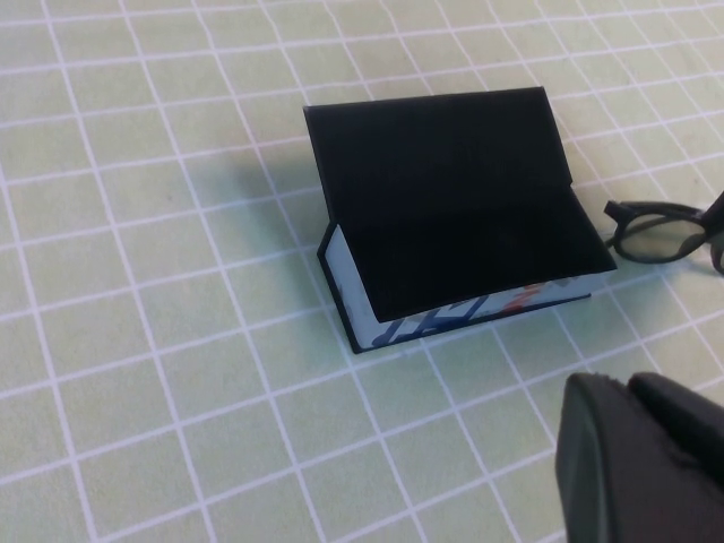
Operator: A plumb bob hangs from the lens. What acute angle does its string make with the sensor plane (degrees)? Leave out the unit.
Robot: 56
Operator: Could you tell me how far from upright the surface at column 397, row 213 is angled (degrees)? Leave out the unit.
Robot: 74
